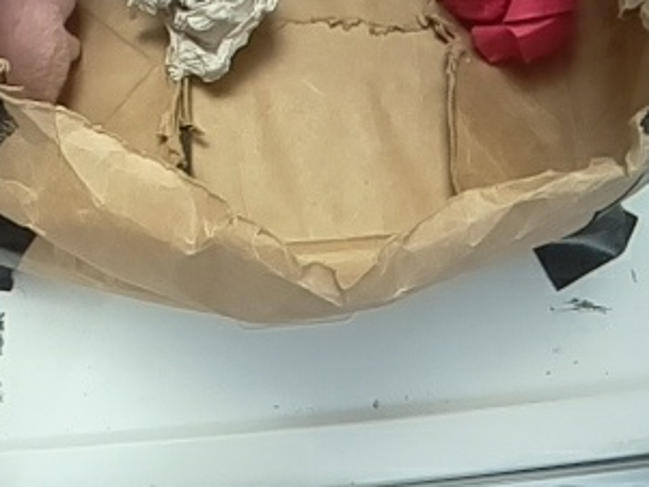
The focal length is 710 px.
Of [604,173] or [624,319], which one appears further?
[624,319]

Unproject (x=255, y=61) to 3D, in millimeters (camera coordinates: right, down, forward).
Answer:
(-28, -74, 295)

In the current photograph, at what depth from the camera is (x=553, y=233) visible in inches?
7.26

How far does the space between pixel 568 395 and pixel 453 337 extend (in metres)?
0.050

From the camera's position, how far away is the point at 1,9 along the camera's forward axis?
0.252 meters

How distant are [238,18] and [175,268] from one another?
0.129 meters

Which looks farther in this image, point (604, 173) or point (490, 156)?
point (490, 156)

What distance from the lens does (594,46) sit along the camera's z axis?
0.307 meters

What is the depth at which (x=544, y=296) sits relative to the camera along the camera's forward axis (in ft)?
0.970

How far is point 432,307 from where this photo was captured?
0.951 feet

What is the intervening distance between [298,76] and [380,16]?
4.3 cm

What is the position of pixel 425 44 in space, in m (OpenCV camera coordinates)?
(0.041, -0.081, 0.304)

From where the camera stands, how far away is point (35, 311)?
27.3cm

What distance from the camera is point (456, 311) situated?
291mm

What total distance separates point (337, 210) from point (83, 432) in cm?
13.4

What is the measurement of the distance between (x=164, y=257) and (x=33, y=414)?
136mm

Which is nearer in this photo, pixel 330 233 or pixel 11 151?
pixel 11 151

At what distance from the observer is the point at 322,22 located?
30.2 centimetres

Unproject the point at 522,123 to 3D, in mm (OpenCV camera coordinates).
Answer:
(79, -48, 301)

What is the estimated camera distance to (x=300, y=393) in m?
0.278

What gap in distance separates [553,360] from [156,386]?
0.157 meters
